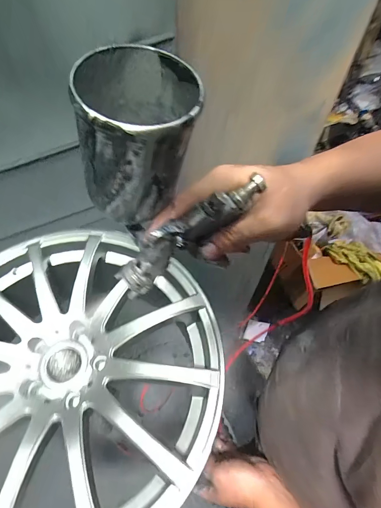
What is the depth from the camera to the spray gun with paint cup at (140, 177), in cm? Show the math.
Opposite edges: (82, 56), (200, 248)
Physical size across the line of sight ≈ 17.4 cm
Size in the image = sqrt((200 - 82)^2 + (248 - 56)^2) = 225 px
Focal length ≈ 300 px
Depth = focal length * physical size / size in the image = 300 * 17.4 / 225 = 23.2 cm
